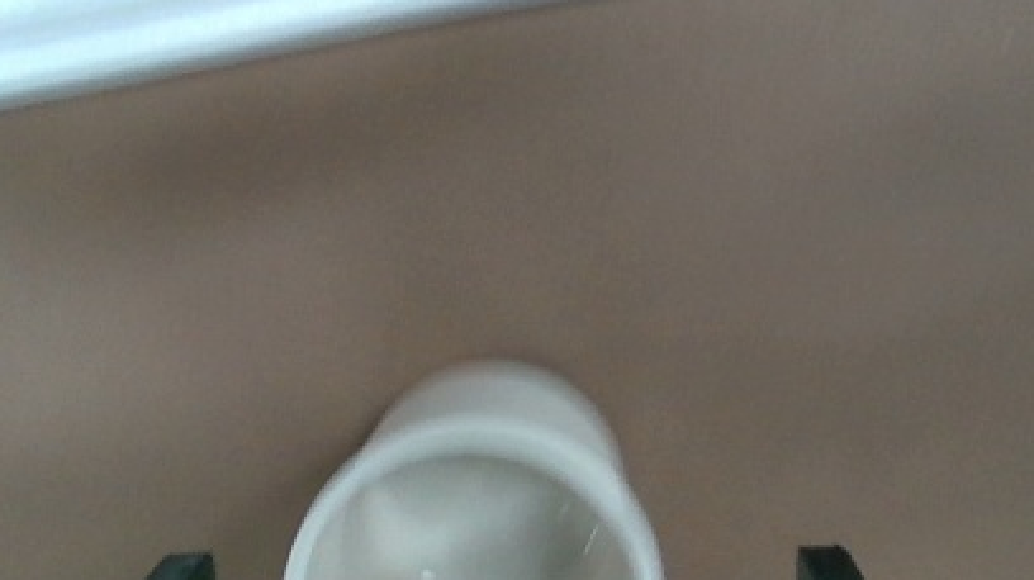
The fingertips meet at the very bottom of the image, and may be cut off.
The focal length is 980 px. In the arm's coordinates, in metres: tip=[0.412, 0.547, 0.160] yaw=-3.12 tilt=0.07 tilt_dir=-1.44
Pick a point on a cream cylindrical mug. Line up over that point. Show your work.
Cream cylindrical mug: pixel (475, 573)
Where the gripper would land: (539, 363)
Offset right in the image: about -0.021 m
Offset up in the image: about -0.066 m
Image right, in the arm's axes = (cos(yaw), sin(yaw)) = (cos(-3.12), sin(-3.12)) = (-1.000, -0.022)
Image up, in the arm's axes = (-sin(yaw), cos(yaw)) = (0.022, -1.000)
Move = offset right * image right + offset up * image up = -0.021 * (-1.000, -0.022) + (-0.066) * (0.022, -1.000) = (0.020, 0.066) m
New position = tip + move = (0.412, 0.547) + (0.020, 0.066) = (0.432, 0.613) m
Length of the move = sqrt(0.020^2 + 0.066^2) = 0.069 m
Already lined up (within 0.02 m)? 0.069 >= 0.02, so no
